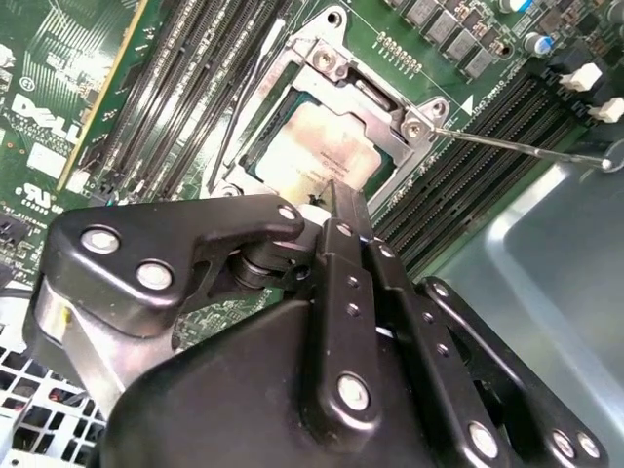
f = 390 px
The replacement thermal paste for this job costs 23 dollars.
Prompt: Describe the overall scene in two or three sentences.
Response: A black, multi-jointed robotic hand reaches over a green Dell circuit board. Its fingers are near a processor seated in a metal socket, with rows of long dark slots on either side. A smooth grey surface is visible at the right, and a white grid-like panel is at the lower left.

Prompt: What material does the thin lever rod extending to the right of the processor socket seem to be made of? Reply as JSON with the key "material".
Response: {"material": "metal"}

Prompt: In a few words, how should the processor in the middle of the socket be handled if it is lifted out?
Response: Hold it gently by its edges

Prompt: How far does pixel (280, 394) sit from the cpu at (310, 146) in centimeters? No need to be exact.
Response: 11

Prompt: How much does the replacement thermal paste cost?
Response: 23 dollars

